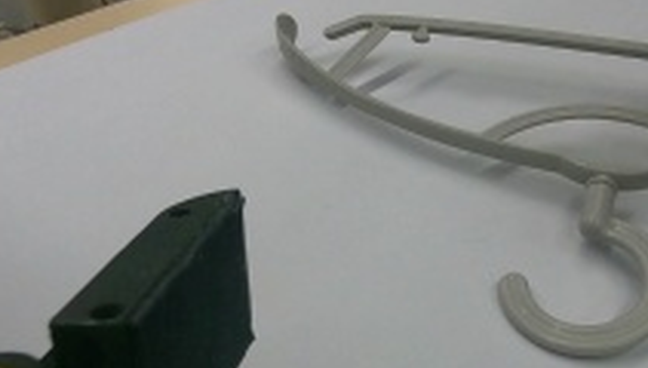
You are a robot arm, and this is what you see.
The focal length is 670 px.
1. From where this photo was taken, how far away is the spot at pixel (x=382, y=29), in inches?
Somewhere near 16.5 in.
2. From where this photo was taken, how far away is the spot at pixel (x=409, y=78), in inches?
Somewhere near 15.5 in.
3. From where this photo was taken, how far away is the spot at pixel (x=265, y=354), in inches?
Somewhere near 9.6 in.
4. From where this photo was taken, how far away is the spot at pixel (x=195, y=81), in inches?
Somewhere near 16.3 in.
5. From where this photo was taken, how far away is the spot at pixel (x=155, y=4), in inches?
Somewhere near 22.1 in.
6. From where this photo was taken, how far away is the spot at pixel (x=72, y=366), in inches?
Somewhere near 2.8 in.
